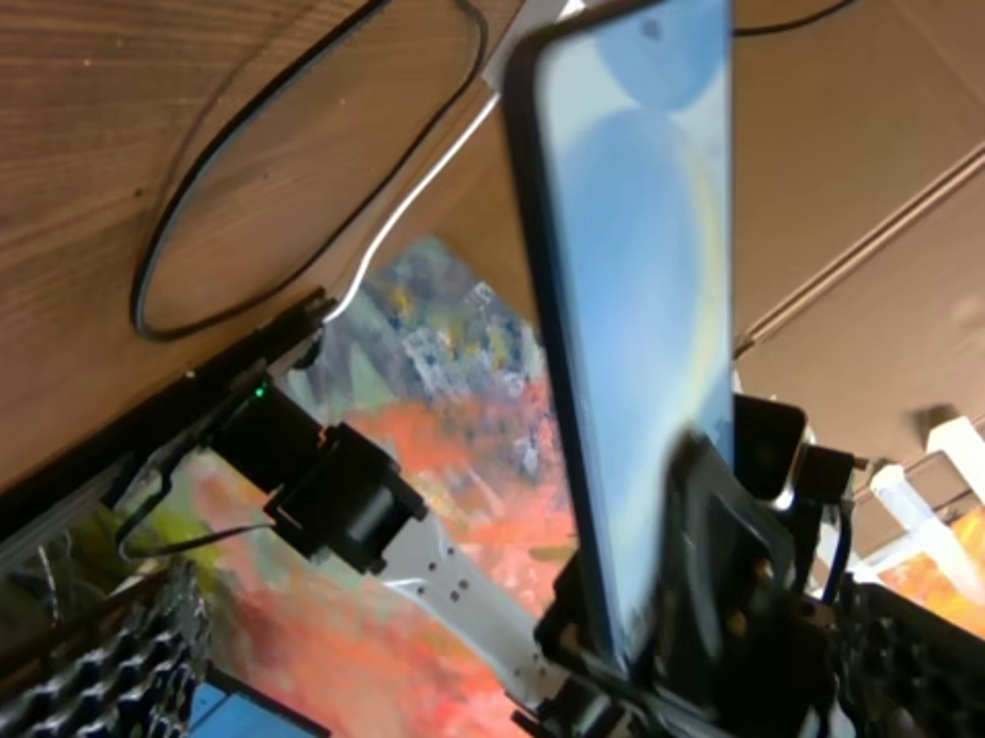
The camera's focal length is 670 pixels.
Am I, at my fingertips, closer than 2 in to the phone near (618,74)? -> No
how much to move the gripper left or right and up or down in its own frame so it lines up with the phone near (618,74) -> Right 0.7 in, up 2.7 in
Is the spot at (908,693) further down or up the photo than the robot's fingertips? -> Down
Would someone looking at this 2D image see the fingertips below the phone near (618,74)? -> Yes
